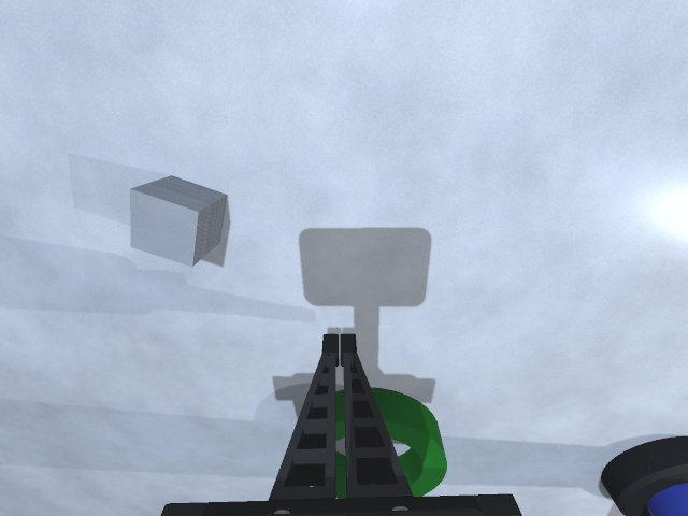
hmm, the block... left of my hand or right?
left
hmm, the spot at pixel (217,80)... left of my hand or right?
left
hmm, the spot at pixel (89,314)... left of my hand or right?
left
hmm, the spot at pixel (70,11)... left of my hand or right?
left
In the hand cam, gripper up or down to aim squarely at the block?
up
Work out whether, in its camera frame, the gripper shifts up or down to point straight at the spot at pixel (70,11).
up
